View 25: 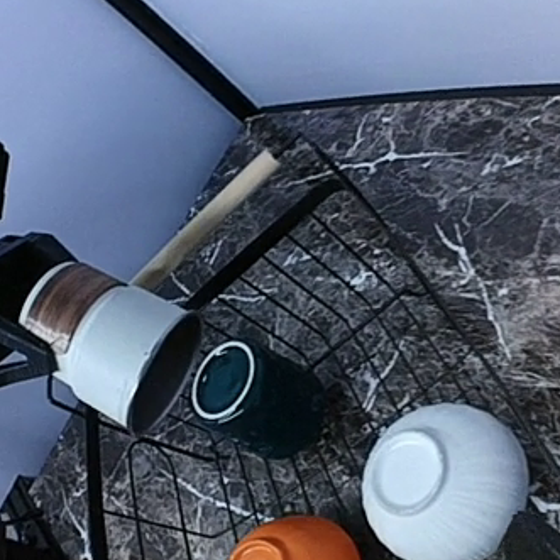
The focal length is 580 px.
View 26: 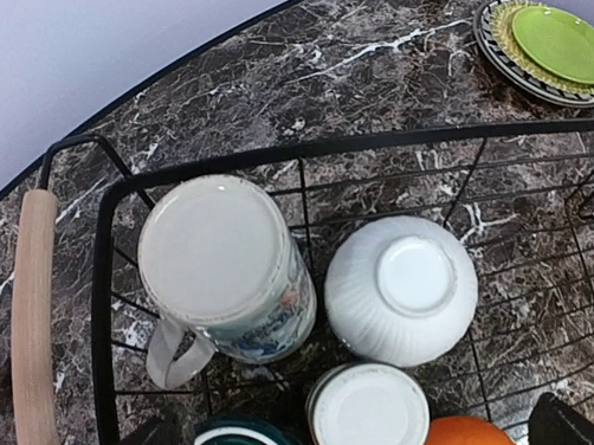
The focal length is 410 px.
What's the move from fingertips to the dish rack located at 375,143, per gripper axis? right 0.4 in, up 1.1 in, forward 6.4 in
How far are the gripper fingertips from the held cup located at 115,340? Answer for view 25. around 7.8 in
